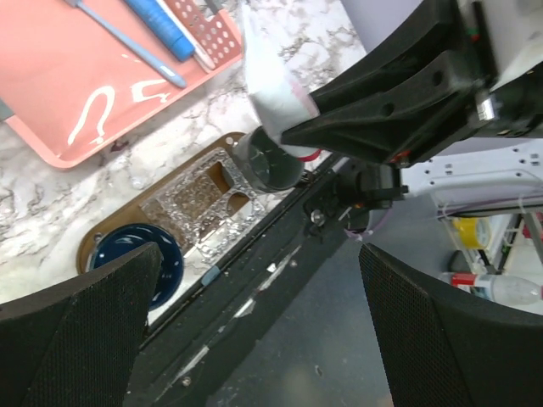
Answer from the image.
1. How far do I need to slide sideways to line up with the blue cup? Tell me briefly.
150 mm left, approximately.
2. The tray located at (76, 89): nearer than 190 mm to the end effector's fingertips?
No.
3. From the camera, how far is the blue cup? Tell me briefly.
Maybe 362 mm.
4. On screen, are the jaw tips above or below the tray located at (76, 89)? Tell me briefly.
The jaw tips appear below the tray located at (76, 89) in the camera image.
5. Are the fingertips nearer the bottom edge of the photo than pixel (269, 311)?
No.
